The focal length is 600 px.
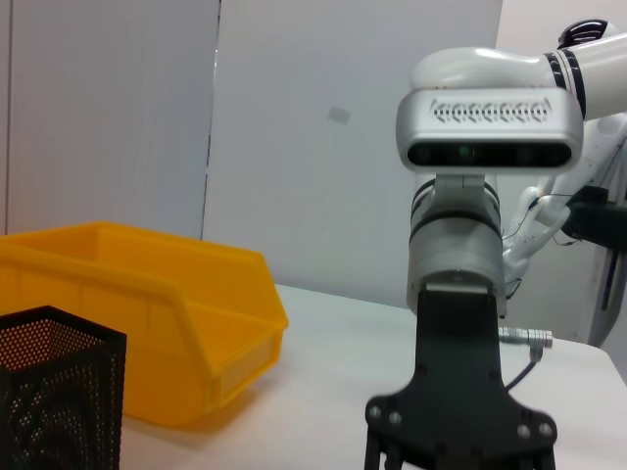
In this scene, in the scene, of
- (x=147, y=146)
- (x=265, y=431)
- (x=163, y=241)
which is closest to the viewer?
(x=265, y=431)

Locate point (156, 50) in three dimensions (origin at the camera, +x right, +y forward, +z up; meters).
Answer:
(-0.190, 0.755, 0.236)

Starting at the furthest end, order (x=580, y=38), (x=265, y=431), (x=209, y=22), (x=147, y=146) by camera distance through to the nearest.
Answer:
(x=580, y=38), (x=209, y=22), (x=147, y=146), (x=265, y=431)

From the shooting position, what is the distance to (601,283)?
204.8 centimetres

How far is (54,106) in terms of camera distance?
59.7 centimetres

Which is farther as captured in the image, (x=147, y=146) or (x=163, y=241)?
(x=147, y=146)

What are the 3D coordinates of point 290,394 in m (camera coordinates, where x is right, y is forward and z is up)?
(-0.016, 0.554, -0.145)

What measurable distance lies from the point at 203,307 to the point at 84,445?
9.53 inches

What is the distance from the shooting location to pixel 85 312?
1.534 ft

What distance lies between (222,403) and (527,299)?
2.164 metres

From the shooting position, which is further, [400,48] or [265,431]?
[400,48]

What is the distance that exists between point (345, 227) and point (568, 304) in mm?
1751

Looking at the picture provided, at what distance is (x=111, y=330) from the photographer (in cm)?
35.4

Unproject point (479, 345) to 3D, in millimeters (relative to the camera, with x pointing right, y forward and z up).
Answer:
(88, 305, -55)

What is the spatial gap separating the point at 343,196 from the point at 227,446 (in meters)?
0.516

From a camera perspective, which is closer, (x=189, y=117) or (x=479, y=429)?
(x=479, y=429)

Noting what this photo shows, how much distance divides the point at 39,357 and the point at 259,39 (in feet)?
2.115

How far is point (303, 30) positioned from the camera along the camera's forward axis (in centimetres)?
88.1

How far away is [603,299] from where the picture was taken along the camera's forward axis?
203.0 centimetres

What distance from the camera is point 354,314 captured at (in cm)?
81.4

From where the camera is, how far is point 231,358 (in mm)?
460

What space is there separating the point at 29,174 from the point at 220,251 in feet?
0.653

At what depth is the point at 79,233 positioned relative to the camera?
58.5cm
